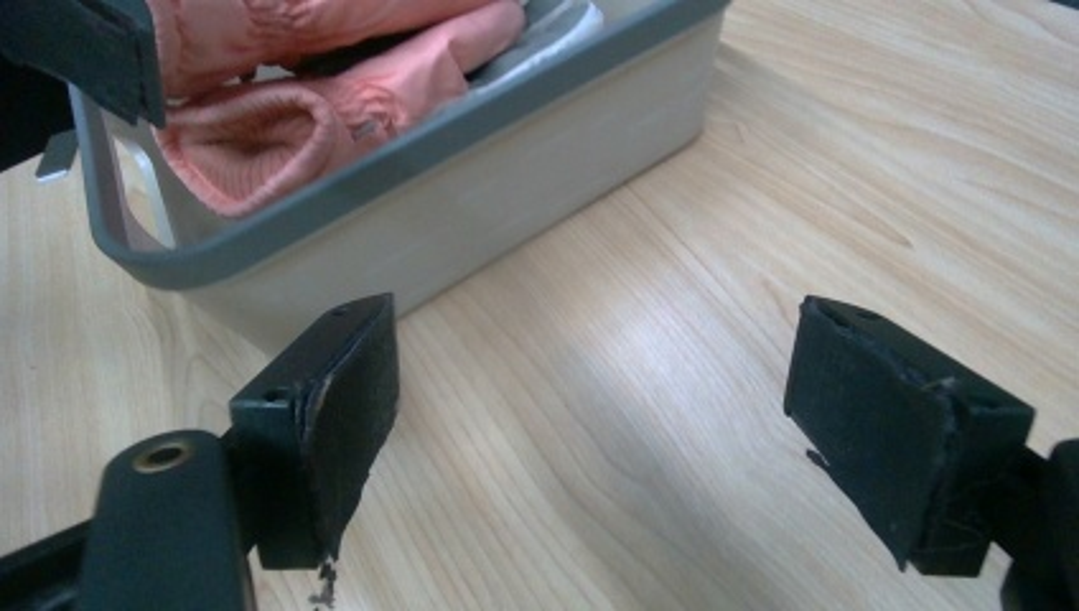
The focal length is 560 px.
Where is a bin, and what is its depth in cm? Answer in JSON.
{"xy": [390, 227], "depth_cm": 20.5}
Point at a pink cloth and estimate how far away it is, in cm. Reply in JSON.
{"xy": [260, 136], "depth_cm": 20.7}
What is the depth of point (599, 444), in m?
0.20
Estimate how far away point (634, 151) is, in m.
0.26
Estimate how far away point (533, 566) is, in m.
0.19
